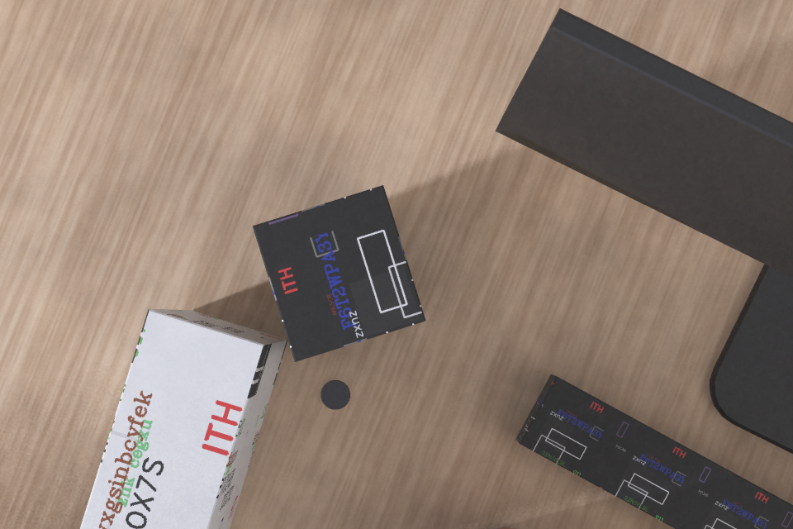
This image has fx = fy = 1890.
[INFO] point <282, 462> range from camera (cm): 115.0
[INFO] the box seen at <339, 273> z-depth (cm): 95.4
[INFO] the coin seen at <335, 394> z distance from camera (cm): 114.9
